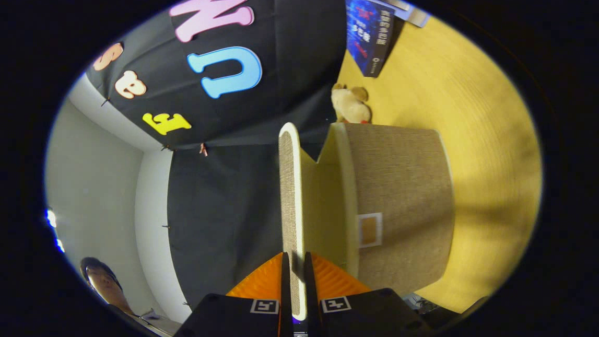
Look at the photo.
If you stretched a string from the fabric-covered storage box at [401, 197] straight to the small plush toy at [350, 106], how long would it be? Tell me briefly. Around 388mm.
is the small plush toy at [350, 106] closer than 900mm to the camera Yes
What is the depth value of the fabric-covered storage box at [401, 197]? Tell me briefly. 160mm, roughly.
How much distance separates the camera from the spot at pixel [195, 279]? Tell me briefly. Maybe 882mm.
